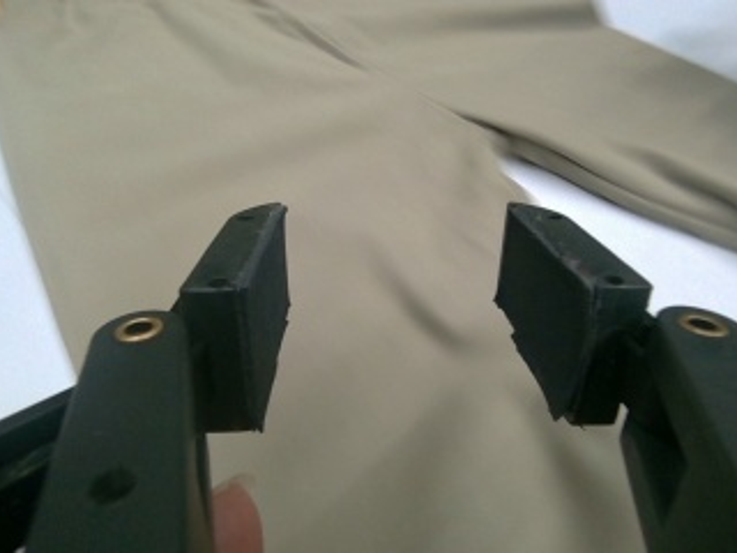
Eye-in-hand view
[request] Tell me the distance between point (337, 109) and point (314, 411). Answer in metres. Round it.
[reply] About 0.16 m, straight-line.
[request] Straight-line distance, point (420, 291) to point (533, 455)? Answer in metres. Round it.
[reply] Roughly 0.07 m in a straight line.
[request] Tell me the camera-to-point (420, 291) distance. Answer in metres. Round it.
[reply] I'd say 0.19 m.
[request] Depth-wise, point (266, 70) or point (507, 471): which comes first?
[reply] Should be point (507, 471).
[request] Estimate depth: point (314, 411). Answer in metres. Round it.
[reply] Roughly 0.16 m from the viewpoint.
